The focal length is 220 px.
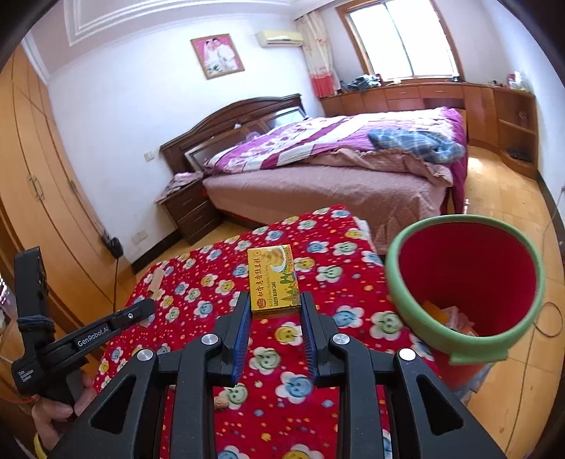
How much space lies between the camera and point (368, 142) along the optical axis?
0.893 m

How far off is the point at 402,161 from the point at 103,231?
2196 mm

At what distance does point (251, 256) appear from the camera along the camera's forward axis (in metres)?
0.130

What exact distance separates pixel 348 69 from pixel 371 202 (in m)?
3.358

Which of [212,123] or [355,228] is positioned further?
[212,123]

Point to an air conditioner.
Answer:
[278,36]

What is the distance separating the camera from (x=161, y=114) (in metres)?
1.776

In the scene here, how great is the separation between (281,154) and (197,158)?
1.153 meters

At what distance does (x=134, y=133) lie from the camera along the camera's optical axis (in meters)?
1.655

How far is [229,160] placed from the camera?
181.8 centimetres

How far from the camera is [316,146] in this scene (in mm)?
1093

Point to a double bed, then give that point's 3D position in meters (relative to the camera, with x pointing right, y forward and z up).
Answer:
(335, 169), at (0.266, 0.945, 0.333)

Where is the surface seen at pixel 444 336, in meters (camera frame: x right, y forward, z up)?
(0.160, 0.151, -0.091)

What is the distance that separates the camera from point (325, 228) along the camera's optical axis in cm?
42.0

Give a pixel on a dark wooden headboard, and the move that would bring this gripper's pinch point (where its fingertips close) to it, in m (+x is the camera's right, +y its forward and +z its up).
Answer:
(233,117), offset (-0.527, 2.111, 1.504)

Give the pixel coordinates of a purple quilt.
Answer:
(317, 141)

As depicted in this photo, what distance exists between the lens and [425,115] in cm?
123.4

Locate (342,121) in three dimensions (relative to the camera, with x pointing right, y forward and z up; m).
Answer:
(0.666, 1.945, 1.244)

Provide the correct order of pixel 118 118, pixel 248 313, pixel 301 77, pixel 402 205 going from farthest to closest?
pixel 301 77, pixel 118 118, pixel 402 205, pixel 248 313

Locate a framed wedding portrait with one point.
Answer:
(217, 57)

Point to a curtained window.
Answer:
[402, 35]

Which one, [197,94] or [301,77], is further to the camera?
[301,77]

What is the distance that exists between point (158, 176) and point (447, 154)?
7.638 feet
